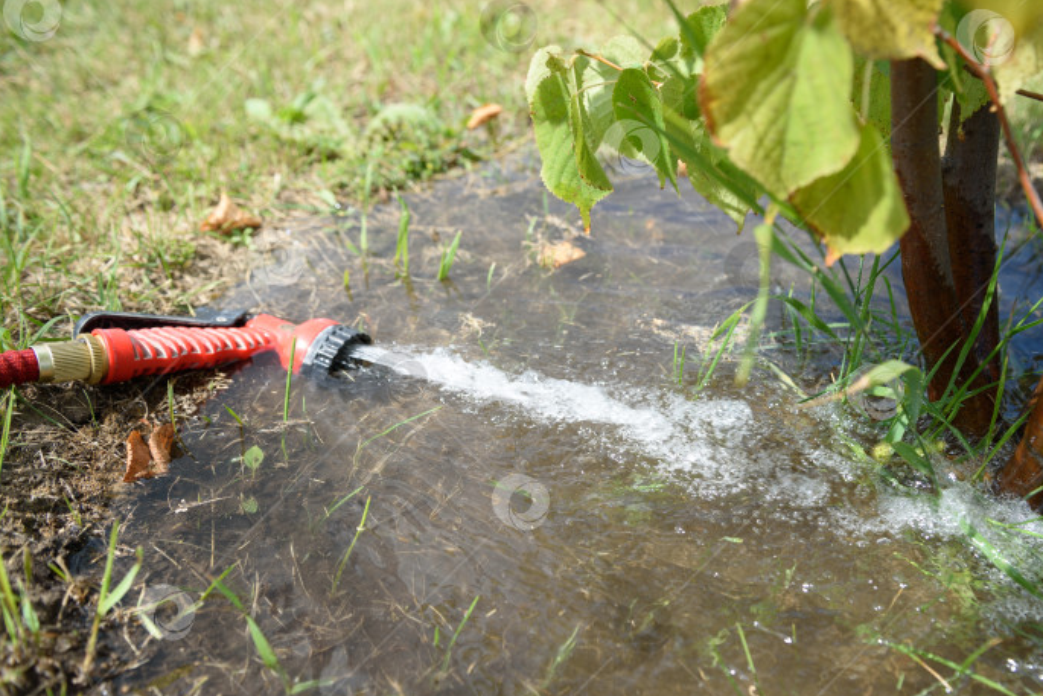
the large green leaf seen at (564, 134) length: 9.8cm
